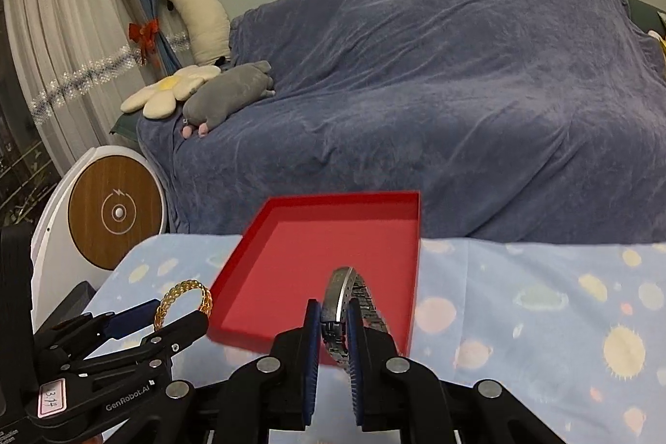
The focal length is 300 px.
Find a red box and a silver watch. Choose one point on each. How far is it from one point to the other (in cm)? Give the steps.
Red box: at (411, 254), depth: about 38.0 cm
Silver watch: at (345, 286), depth: about 12.2 cm
Difference in the image plane: about 9.7 cm
Depth difference = 38.0 - 12.2 = 25.8 cm
Distance = sqrt(difference in the image plane^2 + depth difference^2) = sqrt(9.7^2 + 25.8^2) = 27.6 cm
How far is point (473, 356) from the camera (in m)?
0.253
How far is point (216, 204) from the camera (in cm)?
110.6
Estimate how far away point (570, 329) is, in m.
0.228
